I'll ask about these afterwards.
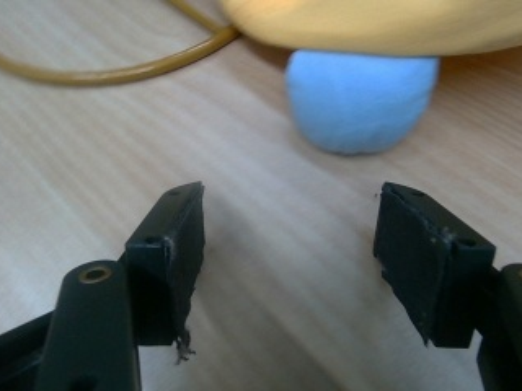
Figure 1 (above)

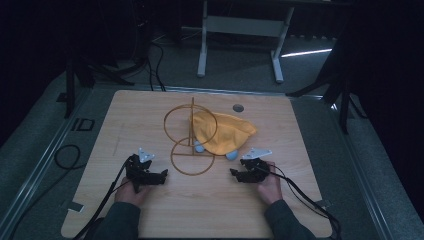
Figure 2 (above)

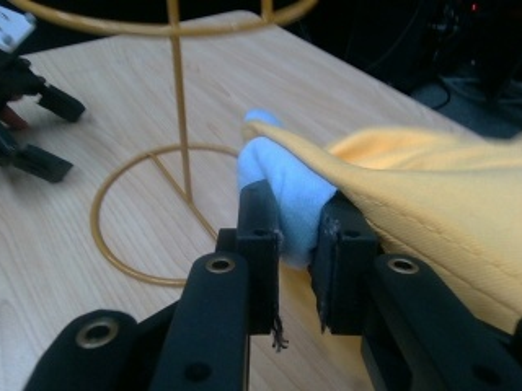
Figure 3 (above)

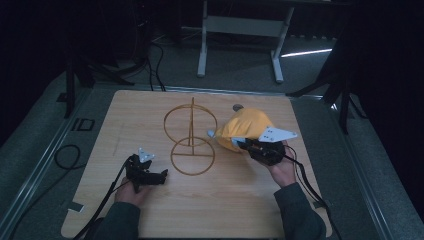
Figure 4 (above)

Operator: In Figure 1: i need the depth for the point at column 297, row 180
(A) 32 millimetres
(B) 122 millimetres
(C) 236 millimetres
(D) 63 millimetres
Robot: (B) 122 millimetres
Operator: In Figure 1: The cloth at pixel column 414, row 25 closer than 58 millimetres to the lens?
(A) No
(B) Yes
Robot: (A) No
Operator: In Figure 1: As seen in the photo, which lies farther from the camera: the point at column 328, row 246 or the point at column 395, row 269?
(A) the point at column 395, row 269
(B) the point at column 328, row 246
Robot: (B) the point at column 328, row 246
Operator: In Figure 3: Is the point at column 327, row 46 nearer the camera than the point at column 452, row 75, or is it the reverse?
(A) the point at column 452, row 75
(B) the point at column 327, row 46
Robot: (B) the point at column 327, row 46
